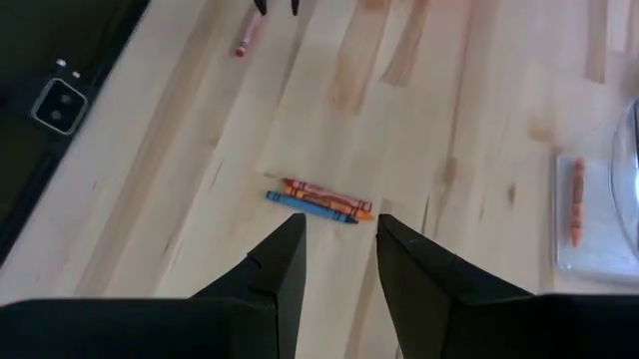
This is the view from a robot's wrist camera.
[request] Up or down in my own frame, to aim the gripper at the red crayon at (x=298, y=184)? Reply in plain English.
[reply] For pointing at the red crayon at (x=298, y=184), the required vertical shift in the gripper frame is down.
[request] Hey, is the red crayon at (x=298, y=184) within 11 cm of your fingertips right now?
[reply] no
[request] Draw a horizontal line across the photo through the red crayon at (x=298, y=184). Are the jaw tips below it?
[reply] Yes.
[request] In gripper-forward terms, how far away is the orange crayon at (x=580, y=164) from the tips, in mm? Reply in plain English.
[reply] The gripper's remaining advance to be level with the orange crayon at (x=580, y=164) is 233 mm.
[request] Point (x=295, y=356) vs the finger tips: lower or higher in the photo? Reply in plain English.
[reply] In the photo, point (x=295, y=356) appears lower than the finger tips.
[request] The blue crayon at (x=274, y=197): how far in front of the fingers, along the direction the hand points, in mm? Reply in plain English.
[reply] The blue crayon at (x=274, y=197) lies ahead of the gripper tips, along the gripper axis, by 192 mm.
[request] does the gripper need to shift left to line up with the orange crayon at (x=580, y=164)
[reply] no
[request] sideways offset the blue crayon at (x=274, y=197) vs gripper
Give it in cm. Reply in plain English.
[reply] The lateral move that lines the hand up with the blue crayon at (x=274, y=197) is 5.2 cm to the left.
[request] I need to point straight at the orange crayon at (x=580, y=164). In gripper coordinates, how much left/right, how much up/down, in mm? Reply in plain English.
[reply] In the tool frame, pointing the fingers straight at the orange crayon at (x=580, y=164) calls for a shift of 272 mm to the right and 52 mm down.
